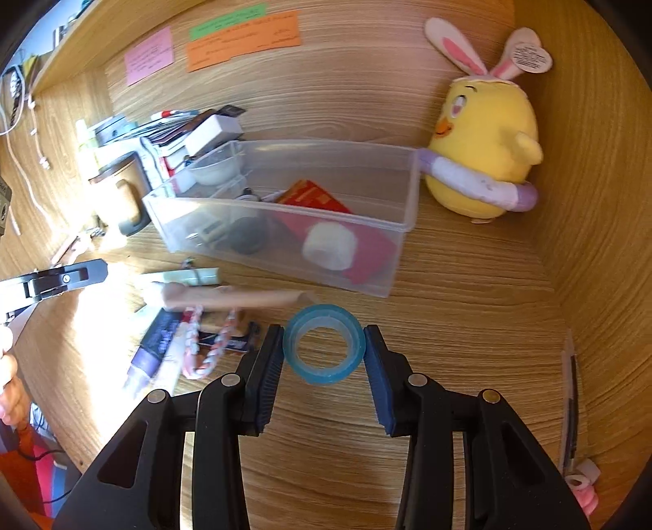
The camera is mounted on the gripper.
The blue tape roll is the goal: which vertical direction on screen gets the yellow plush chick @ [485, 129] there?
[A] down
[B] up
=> A
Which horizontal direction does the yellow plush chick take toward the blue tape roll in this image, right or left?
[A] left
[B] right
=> A
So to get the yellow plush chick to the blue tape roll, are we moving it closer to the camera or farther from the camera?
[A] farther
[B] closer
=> B
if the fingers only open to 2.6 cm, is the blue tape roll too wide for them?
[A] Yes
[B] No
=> A
